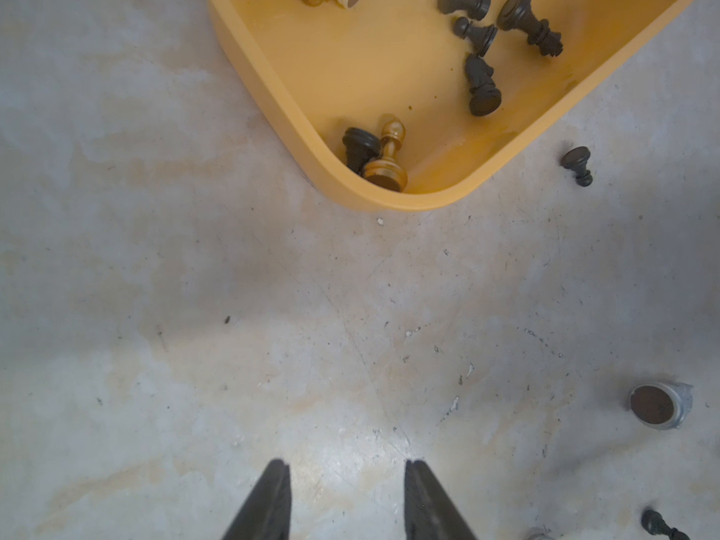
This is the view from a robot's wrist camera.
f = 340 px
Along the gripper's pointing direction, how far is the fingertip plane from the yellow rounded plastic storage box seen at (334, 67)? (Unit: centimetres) 15.1 centimetres forward.
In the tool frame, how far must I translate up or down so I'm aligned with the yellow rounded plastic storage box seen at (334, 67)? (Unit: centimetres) 9.9 centimetres up.
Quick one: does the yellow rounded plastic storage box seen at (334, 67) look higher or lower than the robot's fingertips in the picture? Higher.
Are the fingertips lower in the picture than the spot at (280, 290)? Yes.
